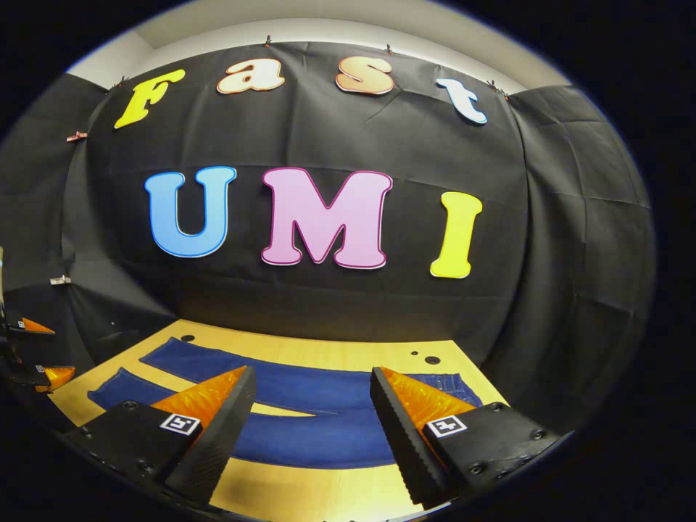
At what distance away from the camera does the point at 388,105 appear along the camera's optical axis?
0.571 m

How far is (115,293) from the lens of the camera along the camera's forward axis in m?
0.635

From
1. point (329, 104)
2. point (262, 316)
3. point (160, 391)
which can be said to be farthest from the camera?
point (262, 316)

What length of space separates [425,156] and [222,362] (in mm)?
952

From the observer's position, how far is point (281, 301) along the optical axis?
2.453ft

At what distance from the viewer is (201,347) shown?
619mm

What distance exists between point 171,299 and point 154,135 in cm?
72.9

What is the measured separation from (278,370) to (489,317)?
84.8cm

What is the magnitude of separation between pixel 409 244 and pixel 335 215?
0.822 feet

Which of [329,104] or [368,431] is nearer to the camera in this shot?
[368,431]

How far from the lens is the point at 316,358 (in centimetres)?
69.1

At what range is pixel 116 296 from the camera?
2.092 ft

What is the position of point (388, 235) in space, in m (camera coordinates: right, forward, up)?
(0.125, 0.692, 0.087)

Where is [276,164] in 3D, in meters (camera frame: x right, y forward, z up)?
(-0.197, 0.601, 0.323)

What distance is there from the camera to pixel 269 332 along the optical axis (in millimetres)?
790

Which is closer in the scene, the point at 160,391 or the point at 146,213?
the point at 160,391

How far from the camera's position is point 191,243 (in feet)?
2.107

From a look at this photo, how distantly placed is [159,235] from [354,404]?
0.860 meters

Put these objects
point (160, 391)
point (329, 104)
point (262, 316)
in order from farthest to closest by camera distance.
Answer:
point (262, 316) → point (329, 104) → point (160, 391)

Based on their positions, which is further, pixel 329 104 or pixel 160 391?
pixel 329 104

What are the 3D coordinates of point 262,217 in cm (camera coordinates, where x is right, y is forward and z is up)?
(-25.3, 65.1, 14.9)

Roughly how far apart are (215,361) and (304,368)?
280 millimetres

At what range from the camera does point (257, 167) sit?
598 millimetres
